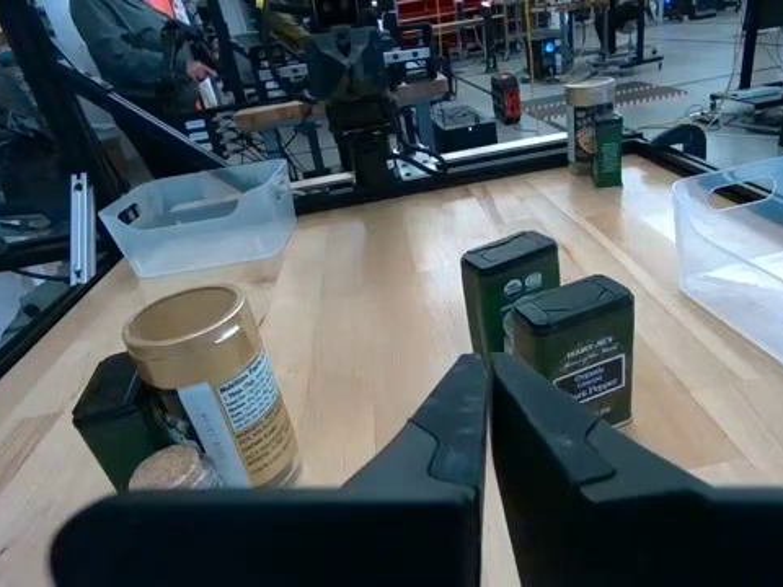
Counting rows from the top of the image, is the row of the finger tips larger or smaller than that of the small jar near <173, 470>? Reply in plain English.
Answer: The row number is smaller for the finger tips.
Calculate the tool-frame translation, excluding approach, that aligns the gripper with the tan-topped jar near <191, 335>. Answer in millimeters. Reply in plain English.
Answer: You'd move 116 millimeters left and 44 millimeters down.
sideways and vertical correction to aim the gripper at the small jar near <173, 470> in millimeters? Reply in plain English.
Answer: 122 millimeters left and 97 millimeters down, roughly.
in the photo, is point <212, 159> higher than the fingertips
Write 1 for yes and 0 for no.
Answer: 1.
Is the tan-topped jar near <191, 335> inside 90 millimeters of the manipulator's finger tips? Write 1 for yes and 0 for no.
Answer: 0
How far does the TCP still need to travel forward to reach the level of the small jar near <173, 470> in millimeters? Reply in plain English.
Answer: Approximately 91 millimeters.
